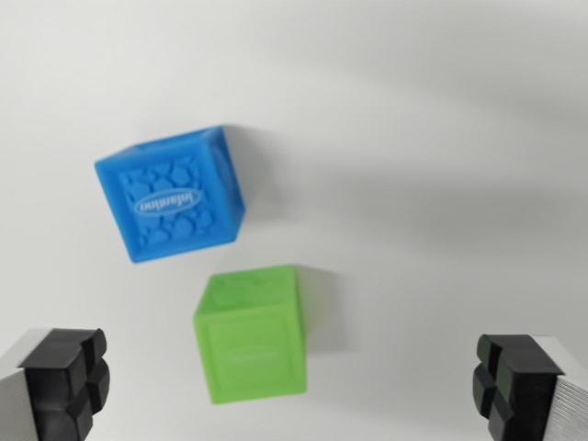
Query: Does the blue cube seen at (173,195) or the surface at (167,318) sit farther from the camera?
Result: the surface at (167,318)
Query: Can you tell how far the surface at (223,279) is from the camera?
Result: 28.5 cm
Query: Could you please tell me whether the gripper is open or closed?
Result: It is open.
Query: Less than 31 cm between the lens and the green cube seen at (250,335)?
Result: yes
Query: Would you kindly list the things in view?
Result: A blue cube, a green cube, gripper fingers and a white surface.
Query: Camera distance of the plain white tabletop seen at (441,139)?
Result: 26.8 cm
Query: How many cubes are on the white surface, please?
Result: Two cubes.
